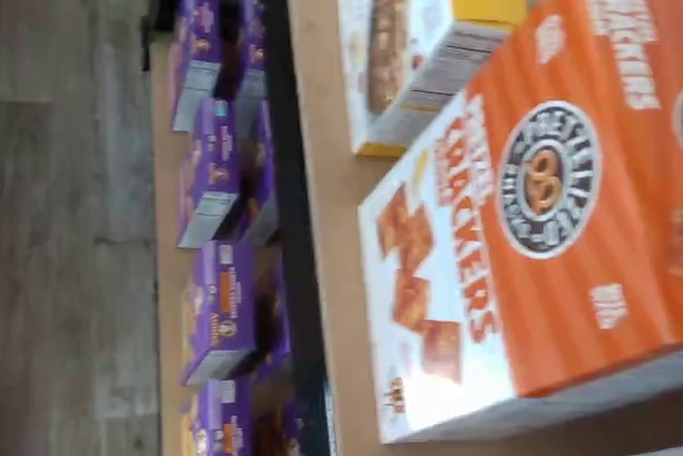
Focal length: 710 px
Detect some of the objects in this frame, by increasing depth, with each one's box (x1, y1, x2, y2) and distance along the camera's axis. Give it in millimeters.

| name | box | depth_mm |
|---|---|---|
| purple snack box | [182, 242, 256, 385] | 842 |
| purple snack box | [178, 97, 240, 249] | 899 |
| purple snack box | [244, 101, 278, 246] | 978 |

